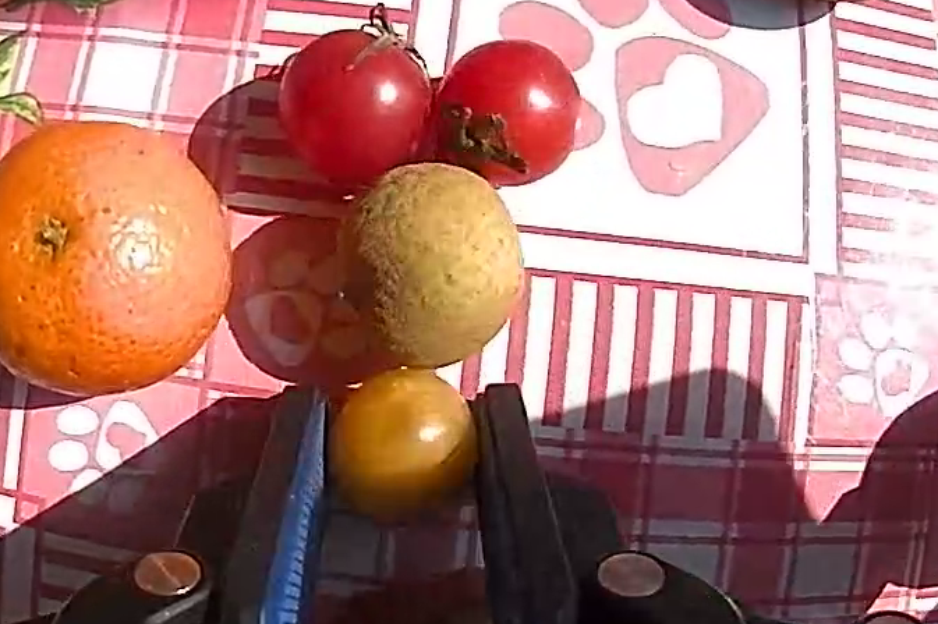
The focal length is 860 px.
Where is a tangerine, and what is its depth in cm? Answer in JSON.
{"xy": [98, 266], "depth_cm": 10.3}
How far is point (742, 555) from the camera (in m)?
0.126
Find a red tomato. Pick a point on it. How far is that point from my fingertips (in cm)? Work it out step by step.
Where the fingertips would meet: at (399, 411), depth ~ 13.1 cm
Red tomato: at (508, 102), depth ~ 12.3 cm
Ahead = object depth - fingertip depth = 12.3 - 13.1 = -0.8 cm
Right of the fingertips ~ 1.6 cm
Down from the fingertips ~ -4.7 cm
Total distance = sqrt(ahead**2 + right**2 + down**2) = sqrt((-0.8)**2 + 1.6**2 + (-4.7)**2) = 5.0 cm
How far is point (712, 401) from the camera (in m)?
0.132
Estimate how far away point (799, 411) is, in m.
0.131
